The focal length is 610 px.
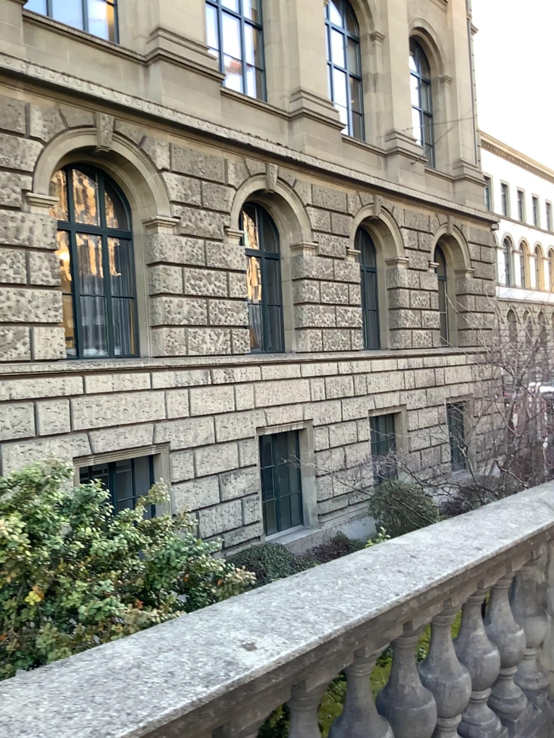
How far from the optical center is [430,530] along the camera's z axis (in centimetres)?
235

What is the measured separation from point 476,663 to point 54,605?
1.61m

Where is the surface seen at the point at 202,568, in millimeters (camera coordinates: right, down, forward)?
(-295, 829, 2443)

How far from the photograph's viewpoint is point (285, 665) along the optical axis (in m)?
1.41

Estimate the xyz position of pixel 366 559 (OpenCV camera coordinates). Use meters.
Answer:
(0.28, 0.62, 1.92)

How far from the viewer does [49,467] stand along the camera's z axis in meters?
2.23

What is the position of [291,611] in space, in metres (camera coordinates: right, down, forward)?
(0.04, 0.62, 1.51)

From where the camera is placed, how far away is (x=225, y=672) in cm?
123

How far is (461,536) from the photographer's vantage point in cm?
221

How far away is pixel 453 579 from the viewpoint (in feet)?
6.57

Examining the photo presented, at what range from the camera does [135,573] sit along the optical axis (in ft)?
7.46

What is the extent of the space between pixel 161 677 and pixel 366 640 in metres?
0.75

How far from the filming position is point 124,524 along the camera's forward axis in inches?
94.1

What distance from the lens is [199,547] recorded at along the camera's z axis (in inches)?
97.0

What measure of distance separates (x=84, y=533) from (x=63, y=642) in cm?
37
